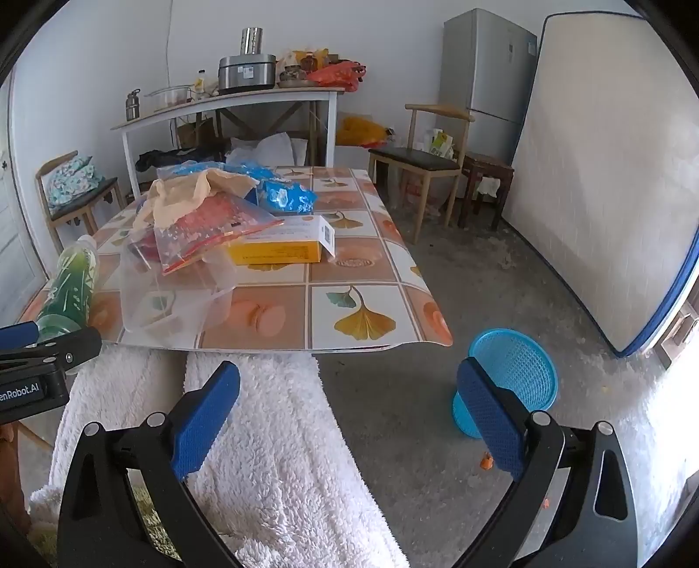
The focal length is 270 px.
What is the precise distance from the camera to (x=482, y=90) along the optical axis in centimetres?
130.0

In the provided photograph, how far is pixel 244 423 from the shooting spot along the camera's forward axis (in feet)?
0.562

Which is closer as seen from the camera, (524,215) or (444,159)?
(444,159)

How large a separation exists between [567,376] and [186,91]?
220.0 centimetres

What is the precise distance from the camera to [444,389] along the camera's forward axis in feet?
2.245

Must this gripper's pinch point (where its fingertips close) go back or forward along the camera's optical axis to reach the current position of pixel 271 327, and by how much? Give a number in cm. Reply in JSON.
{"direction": "forward", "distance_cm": 8.8}

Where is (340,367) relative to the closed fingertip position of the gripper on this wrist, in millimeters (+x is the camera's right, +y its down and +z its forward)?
(-22, 184, 603)

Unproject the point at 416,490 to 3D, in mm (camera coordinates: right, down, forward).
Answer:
(158, 460, 464)

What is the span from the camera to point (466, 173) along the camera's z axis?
132.2 cm

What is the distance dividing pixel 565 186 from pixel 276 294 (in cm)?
166.2

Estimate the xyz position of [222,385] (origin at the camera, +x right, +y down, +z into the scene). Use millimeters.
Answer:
(-49, 38, 91)

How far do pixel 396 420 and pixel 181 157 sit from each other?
150.1 centimetres

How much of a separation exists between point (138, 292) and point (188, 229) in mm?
107

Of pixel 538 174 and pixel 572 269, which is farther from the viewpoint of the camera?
pixel 538 174

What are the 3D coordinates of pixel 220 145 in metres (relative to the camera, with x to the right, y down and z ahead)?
(-0.773, -0.876, 1.313)

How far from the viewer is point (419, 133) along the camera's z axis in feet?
6.764

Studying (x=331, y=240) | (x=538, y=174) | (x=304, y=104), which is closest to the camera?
(x=331, y=240)

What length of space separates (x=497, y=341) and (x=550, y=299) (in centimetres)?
76.2

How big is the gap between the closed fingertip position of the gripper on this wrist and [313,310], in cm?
11.2

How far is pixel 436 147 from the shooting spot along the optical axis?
1.815 metres

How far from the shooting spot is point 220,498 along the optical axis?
12.3 centimetres

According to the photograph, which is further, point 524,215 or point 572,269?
point 524,215

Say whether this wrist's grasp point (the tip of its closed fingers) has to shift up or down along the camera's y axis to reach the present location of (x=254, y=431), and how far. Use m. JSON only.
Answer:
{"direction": "down", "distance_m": 0.068}

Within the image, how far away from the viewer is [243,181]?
0.786 ft

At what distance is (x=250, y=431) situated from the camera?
167mm

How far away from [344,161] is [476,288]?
1.310 m

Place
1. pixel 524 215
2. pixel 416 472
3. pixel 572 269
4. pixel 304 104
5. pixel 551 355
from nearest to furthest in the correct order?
pixel 416 472, pixel 551 355, pixel 572 269, pixel 524 215, pixel 304 104
